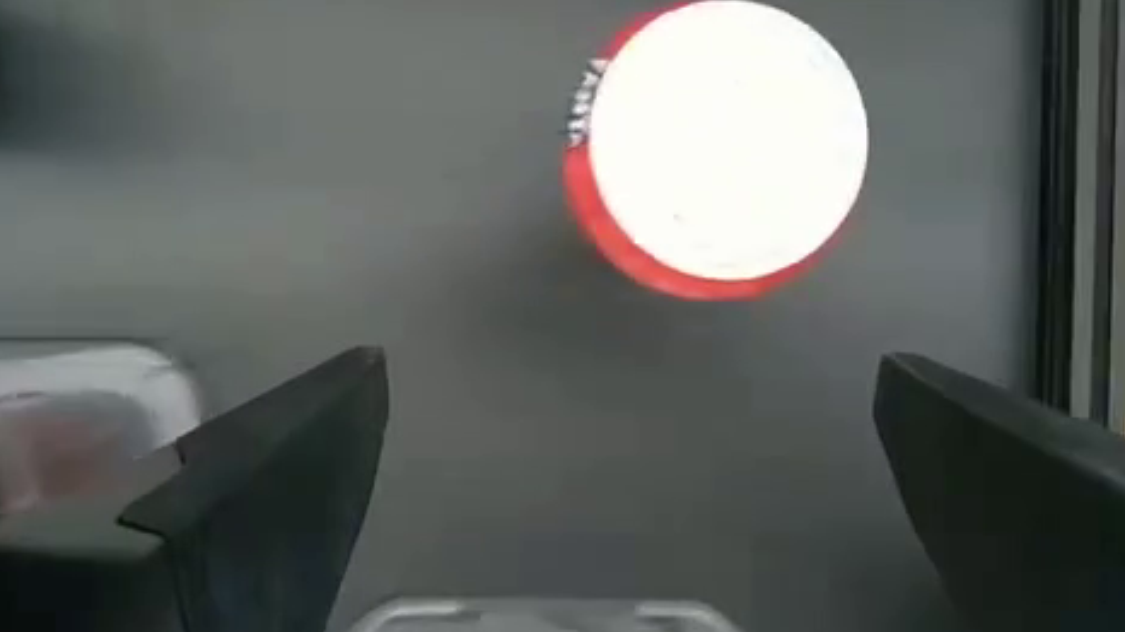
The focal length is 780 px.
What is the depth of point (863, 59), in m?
0.279
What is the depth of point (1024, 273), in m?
0.280
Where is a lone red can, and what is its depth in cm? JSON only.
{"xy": [718, 145], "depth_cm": 15.6}
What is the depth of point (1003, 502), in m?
0.081
